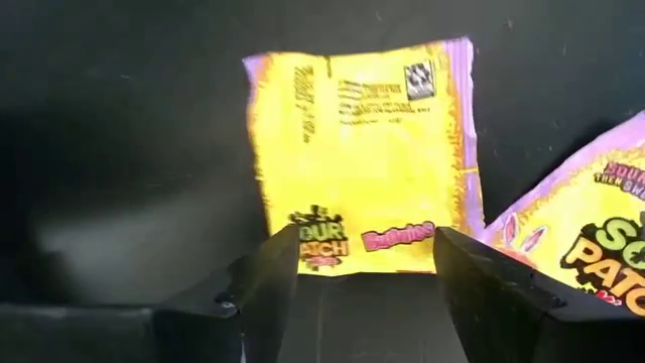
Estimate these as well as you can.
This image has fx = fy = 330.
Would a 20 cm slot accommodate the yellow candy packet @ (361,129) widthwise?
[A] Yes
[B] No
A
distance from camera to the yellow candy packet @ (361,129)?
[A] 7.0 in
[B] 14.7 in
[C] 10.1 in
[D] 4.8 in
D
